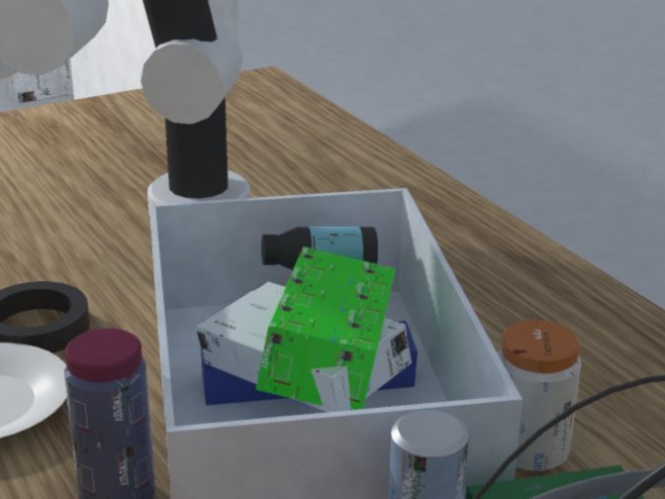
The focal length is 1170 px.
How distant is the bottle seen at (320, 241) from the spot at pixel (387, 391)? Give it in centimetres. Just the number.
15.8
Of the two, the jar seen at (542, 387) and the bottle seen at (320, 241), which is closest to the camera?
jar
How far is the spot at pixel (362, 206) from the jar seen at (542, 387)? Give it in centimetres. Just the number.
32.9
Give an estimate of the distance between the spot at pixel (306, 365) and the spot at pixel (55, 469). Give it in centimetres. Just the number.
23.4
